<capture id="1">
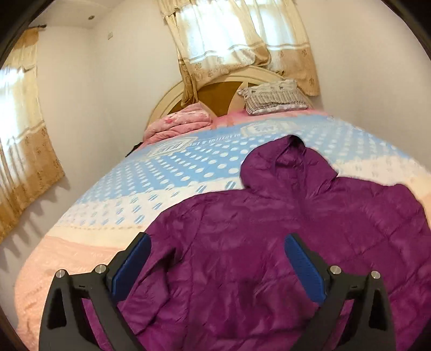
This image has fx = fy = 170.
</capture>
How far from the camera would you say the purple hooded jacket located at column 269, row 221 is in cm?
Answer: around 26.3 cm
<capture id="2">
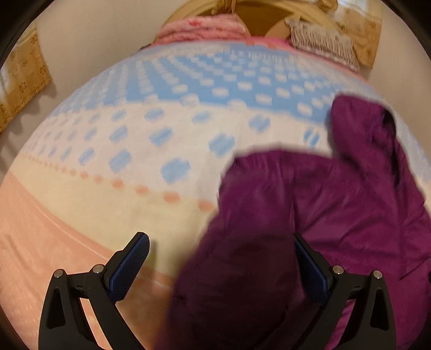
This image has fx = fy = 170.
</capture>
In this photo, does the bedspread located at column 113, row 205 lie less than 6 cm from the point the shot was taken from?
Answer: no
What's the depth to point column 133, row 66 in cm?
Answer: around 43.2 cm
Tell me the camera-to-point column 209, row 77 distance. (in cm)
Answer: around 29.1 cm
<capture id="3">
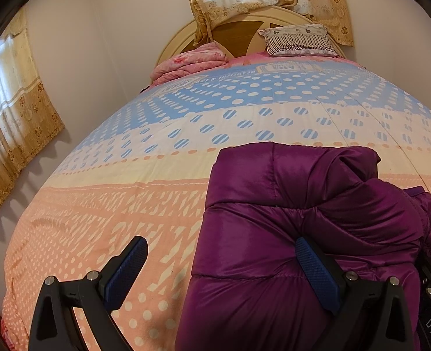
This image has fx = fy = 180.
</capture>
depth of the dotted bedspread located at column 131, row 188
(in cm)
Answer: around 25.7 cm
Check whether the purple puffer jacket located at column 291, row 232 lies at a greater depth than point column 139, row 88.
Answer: no
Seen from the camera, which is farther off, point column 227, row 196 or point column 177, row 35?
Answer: point column 177, row 35
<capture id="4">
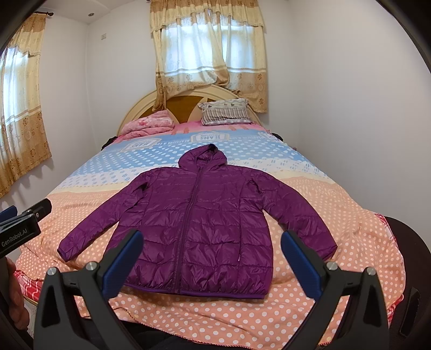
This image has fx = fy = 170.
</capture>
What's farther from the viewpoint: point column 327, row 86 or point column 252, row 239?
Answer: point column 327, row 86
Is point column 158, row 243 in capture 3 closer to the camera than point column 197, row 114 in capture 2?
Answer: yes
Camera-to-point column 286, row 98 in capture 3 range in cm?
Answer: around 36.5 cm
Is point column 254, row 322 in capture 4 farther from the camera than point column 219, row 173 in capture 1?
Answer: no
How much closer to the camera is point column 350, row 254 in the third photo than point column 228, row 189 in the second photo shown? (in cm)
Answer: 5.2 cm
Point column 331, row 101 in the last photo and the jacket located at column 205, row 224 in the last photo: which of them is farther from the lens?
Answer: point column 331, row 101 in the last photo
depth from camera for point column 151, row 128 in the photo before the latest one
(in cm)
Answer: around 42.8 cm
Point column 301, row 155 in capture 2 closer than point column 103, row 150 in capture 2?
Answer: yes
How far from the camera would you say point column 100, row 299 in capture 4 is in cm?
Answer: around 4.3 cm
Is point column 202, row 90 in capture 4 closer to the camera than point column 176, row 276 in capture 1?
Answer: no
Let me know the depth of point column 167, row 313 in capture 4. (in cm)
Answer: around 28.9 cm
